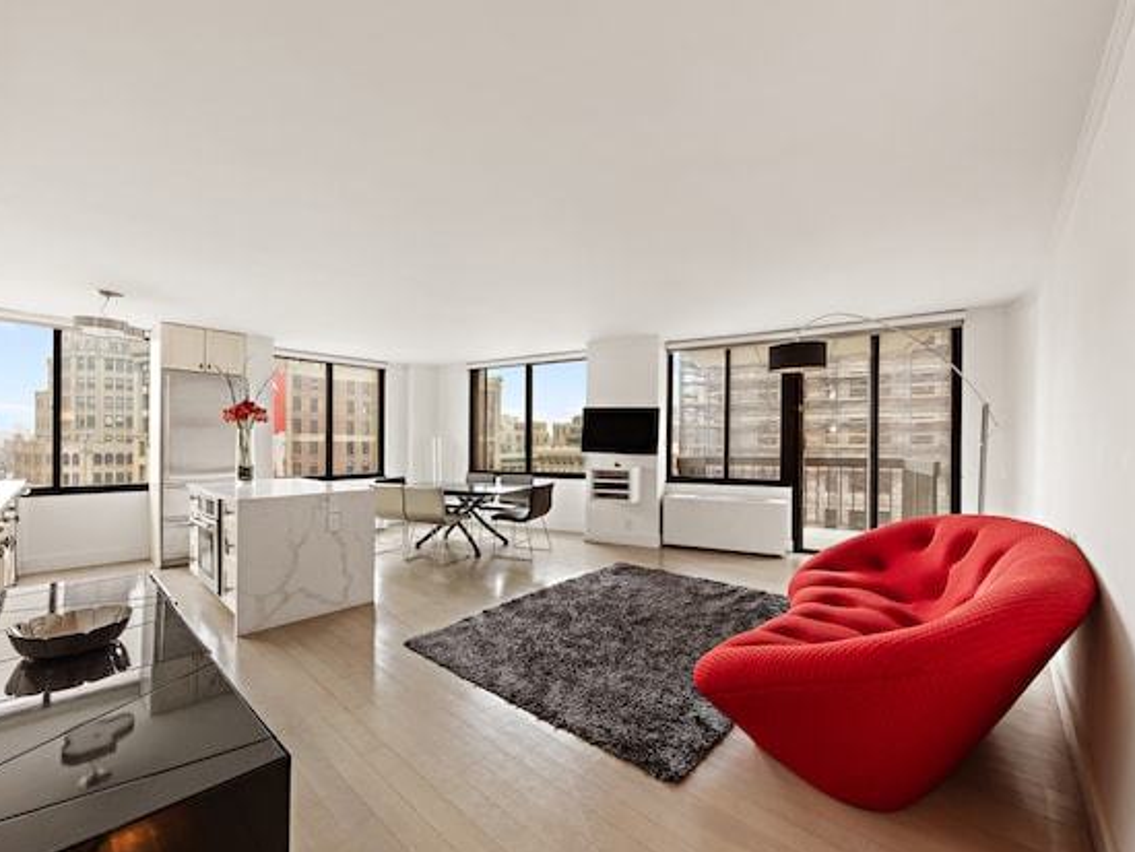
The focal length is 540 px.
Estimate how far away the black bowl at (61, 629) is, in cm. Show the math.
Edges: (7, 637), (131, 617)
Real size ≈ 36.6 cm
Size in the image = √((131 - 7)² + (637 - 617)²) = 126 px
Distance = focal length · real size / size in the image = 540 · 36.6 / 126 = 156.9 cm
